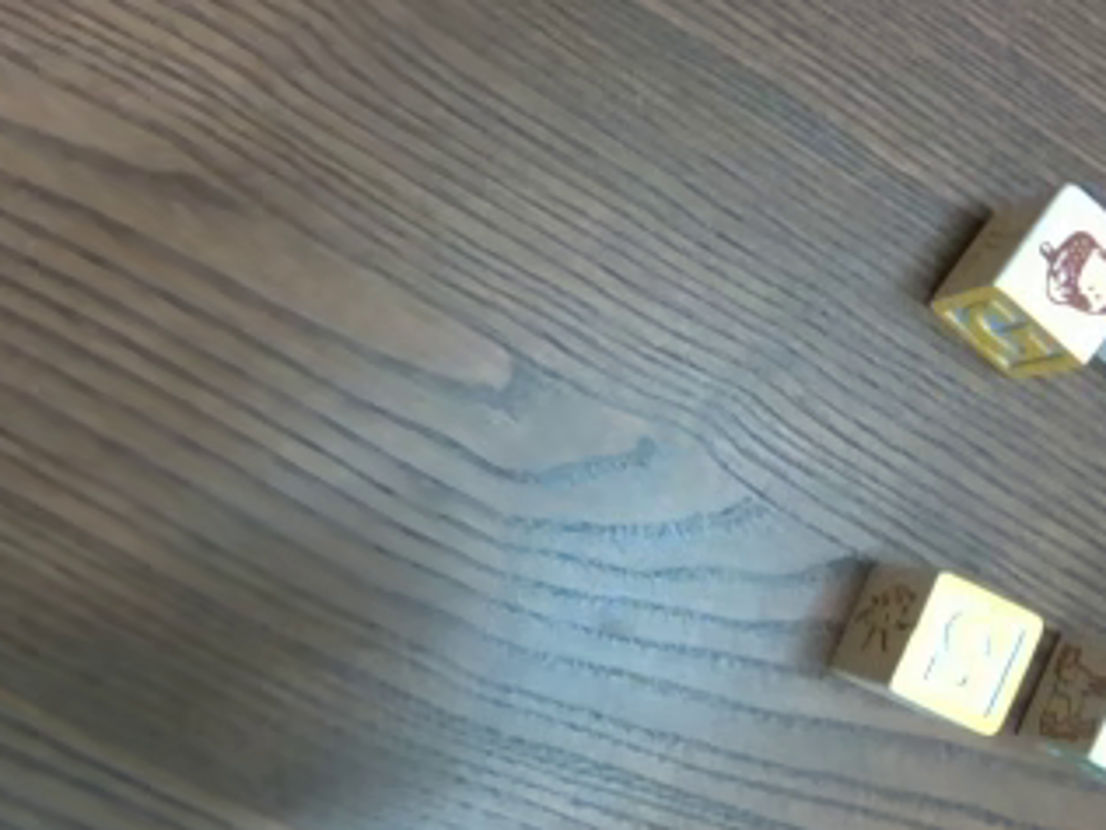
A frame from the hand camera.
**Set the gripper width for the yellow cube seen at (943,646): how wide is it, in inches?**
Approximately 1.2 in

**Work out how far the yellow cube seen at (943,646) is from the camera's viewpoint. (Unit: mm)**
Approximately 261 mm

